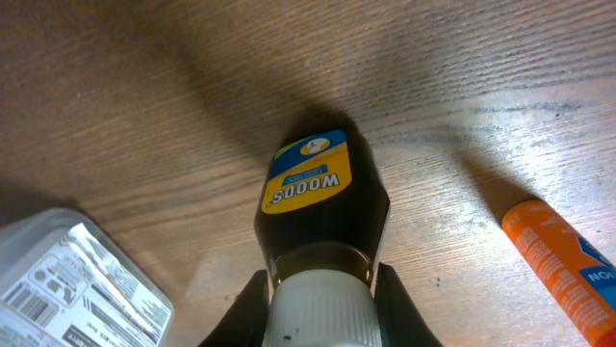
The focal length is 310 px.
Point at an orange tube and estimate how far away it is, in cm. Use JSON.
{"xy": [576, 274], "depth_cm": 13.6}
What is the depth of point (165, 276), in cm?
22.0
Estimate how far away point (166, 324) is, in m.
0.215
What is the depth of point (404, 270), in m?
0.208
